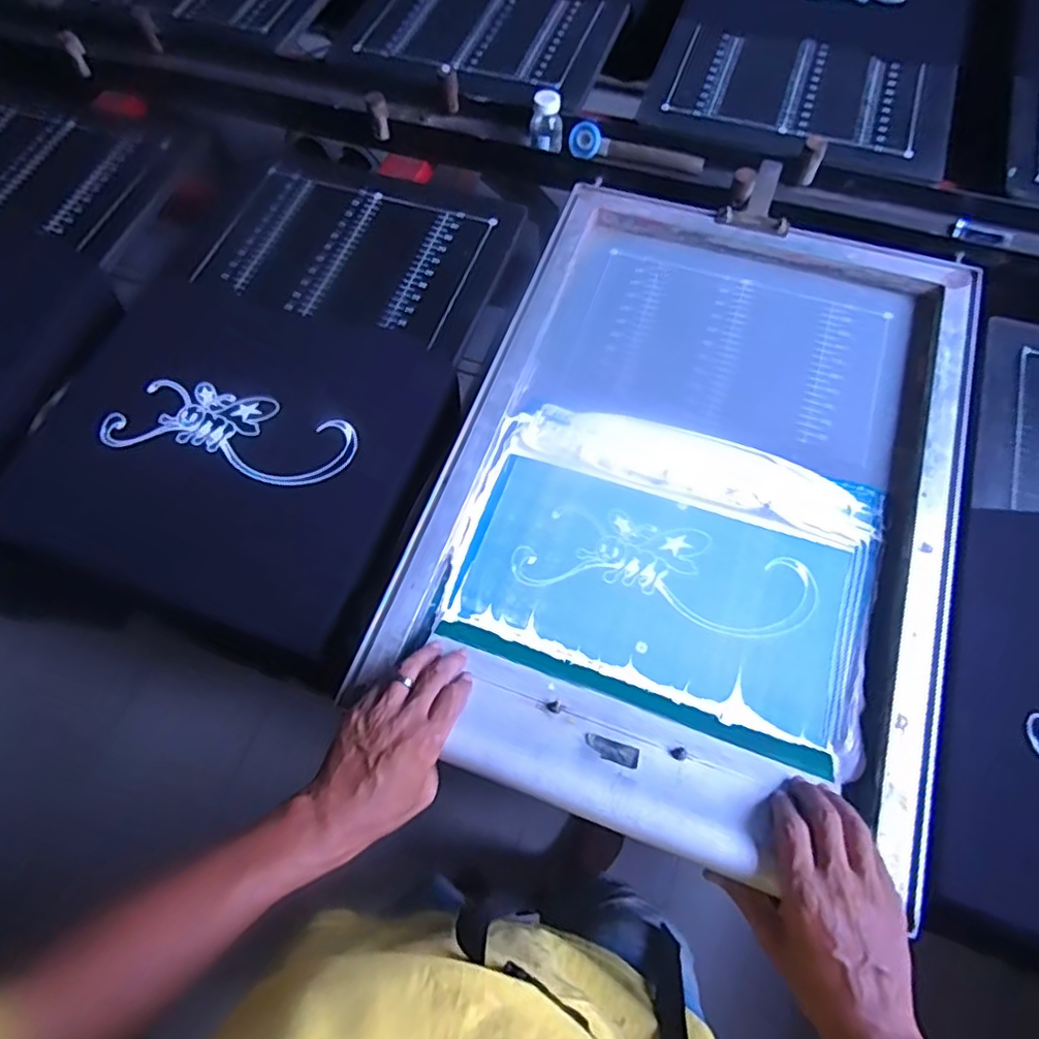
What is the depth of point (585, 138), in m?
0.802
